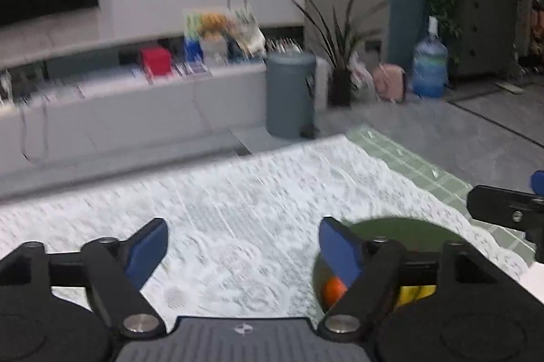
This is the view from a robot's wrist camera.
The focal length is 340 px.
Compute the norm of the vector from the green bowl at 423,236 to the grey bin at 291,73.
Answer: 1278 millimetres
what length is the grey bin
Answer: 421 millimetres
I want to know how far the green bowl is from the camera.
Answer: 348 millimetres
